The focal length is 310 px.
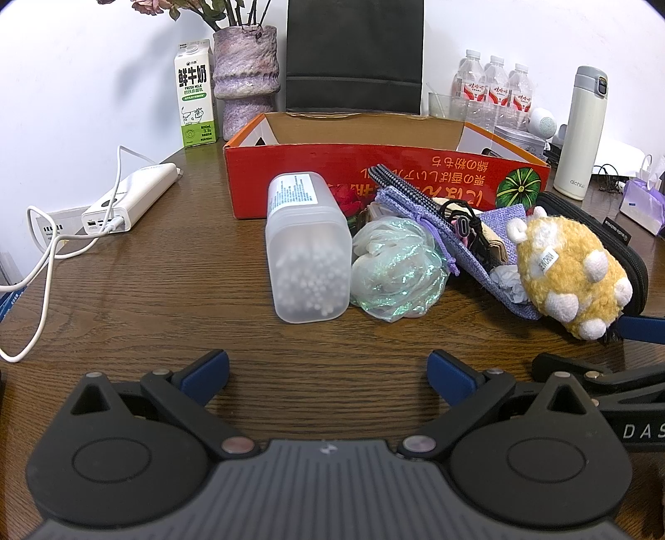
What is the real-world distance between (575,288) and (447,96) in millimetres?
596

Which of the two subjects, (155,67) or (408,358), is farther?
(155,67)

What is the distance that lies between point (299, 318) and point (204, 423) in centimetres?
11.2

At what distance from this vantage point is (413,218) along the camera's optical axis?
17.2 centimetres

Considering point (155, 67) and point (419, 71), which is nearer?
point (419, 71)

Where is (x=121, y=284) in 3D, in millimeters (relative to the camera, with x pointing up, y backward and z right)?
(-5, -205, -166)

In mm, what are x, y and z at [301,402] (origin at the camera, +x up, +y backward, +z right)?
(-59, -139, -14)

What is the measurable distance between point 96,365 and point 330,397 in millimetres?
144

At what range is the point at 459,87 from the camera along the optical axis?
0.540 metres

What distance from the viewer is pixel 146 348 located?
160mm

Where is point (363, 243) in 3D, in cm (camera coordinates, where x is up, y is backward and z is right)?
(1.9, -17.3, 1.8)

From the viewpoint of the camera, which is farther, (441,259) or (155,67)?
(155,67)

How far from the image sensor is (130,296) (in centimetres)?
19.5

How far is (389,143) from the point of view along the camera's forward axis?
18.02 inches

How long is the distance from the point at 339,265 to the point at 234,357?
76 mm

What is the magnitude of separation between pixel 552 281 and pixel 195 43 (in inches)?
27.20

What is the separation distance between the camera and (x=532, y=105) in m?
0.555

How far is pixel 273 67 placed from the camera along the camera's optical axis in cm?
48.4

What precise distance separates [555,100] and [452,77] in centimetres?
29.7

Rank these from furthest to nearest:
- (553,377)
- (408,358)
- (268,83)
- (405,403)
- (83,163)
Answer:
(83,163) > (268,83) > (408,358) > (405,403) > (553,377)

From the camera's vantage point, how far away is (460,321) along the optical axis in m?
0.180

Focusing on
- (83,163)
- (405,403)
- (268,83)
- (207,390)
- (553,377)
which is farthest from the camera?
(83,163)

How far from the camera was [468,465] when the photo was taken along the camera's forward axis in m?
0.049
